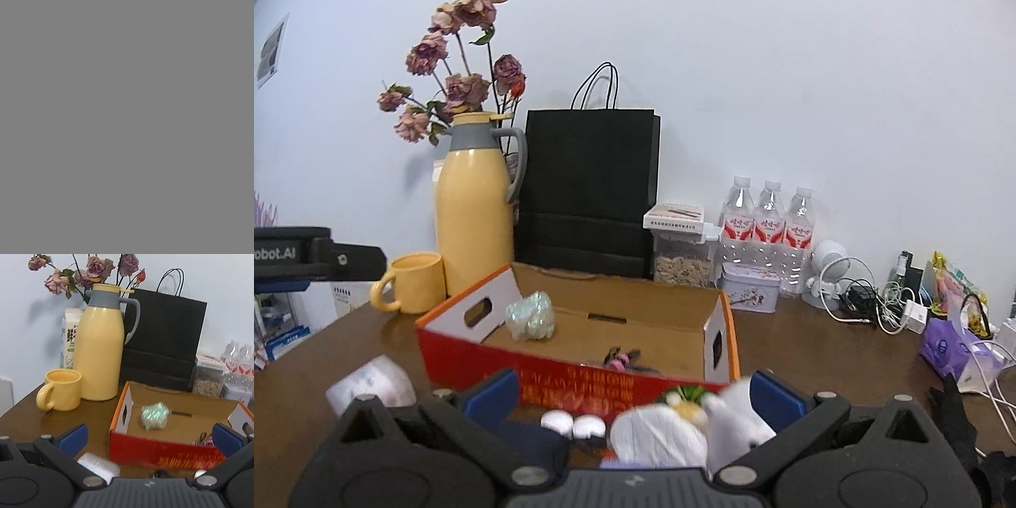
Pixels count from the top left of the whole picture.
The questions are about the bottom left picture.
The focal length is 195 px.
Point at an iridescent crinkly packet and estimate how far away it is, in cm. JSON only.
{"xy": [154, 415], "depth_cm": 42.2}
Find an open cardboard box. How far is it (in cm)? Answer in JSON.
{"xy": [165, 452], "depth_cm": 30.8}
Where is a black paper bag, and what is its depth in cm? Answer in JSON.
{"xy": [165, 343], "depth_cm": 62.2}
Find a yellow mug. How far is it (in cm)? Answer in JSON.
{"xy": [63, 390], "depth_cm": 42.4}
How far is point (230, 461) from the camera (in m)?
0.071
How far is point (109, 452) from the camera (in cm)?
31.5
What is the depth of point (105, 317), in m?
0.470
